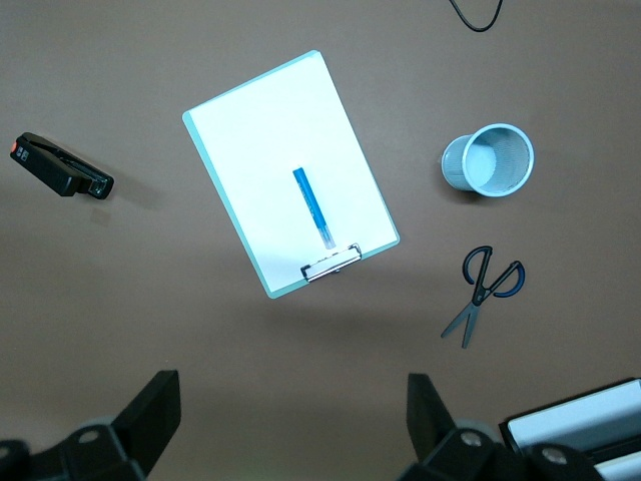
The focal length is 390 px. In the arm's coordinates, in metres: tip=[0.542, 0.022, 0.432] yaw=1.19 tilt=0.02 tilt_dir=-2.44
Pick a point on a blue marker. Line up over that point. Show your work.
Blue marker: at (298, 172)
Spot straight below the gripper: (318, 251)
Error right in the picture: about -0.028 m
Error up in the picture: about 0.117 m
Picture right, in the arm's axes = (cos(yaw), sin(yaw)) = (cos(1.19), sin(1.19)) = (0.372, 0.928)
Picture up, in the arm's axes = (-sin(yaw), cos(yaw)) = (-0.928, 0.372)
Move = error right * picture right + error up * picture up = -0.028 * (0.372, 0.928) + 0.117 * (-0.928, 0.372) = (-0.119, 0.018) m
New position = tip + move = (0.542, 0.022) + (-0.119, 0.018) = (0.423, 0.040) m
Distance to move = sqrt((-0.119)^2 + 0.018^2) = 0.120 m
Lined up before the move (within 0.02 m)? 0.120 >= 0.02, so no
